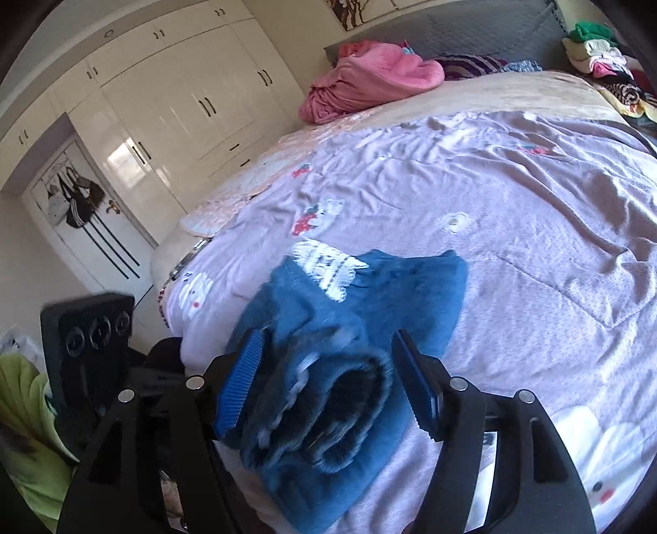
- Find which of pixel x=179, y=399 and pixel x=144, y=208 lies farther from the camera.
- Pixel x=144, y=208.
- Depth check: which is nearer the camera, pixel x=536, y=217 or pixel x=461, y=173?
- Pixel x=536, y=217.
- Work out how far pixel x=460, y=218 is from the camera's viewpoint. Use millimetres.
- Roughly 249 millimeters.
